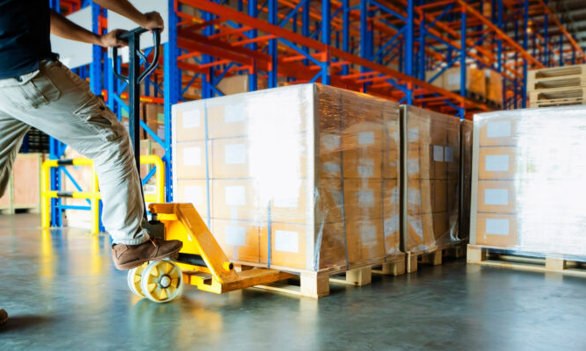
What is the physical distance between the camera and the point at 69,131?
2327 mm

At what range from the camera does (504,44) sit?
1802 cm

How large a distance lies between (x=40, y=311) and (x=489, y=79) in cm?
1242

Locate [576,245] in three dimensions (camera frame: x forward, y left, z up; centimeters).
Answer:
(421, -234, -57)

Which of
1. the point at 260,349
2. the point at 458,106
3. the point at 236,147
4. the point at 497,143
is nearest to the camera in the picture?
the point at 260,349

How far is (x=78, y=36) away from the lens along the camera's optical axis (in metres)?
2.71

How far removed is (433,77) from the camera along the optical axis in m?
12.0

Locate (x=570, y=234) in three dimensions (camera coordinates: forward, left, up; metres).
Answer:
(4.24, -2.30, -0.49)

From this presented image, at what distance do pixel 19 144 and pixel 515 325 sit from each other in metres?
2.67

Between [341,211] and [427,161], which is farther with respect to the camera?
[427,161]

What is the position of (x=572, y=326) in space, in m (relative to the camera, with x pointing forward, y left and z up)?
(2.66, -1.45, -0.79)

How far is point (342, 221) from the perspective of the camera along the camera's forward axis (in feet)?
11.5

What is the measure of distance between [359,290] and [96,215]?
4.55 meters

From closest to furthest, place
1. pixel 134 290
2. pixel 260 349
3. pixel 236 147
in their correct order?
pixel 260 349 < pixel 134 290 < pixel 236 147

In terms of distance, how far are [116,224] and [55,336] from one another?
0.59 metres

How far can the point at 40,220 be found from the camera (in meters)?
9.32

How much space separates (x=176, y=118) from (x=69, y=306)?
1.71 m

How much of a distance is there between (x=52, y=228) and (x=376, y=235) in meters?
5.66

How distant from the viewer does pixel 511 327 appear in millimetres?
2634

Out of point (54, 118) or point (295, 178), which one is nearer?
point (54, 118)

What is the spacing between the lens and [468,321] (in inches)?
108

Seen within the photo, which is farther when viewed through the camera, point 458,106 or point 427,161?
point 458,106

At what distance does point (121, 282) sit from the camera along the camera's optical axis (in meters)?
3.69
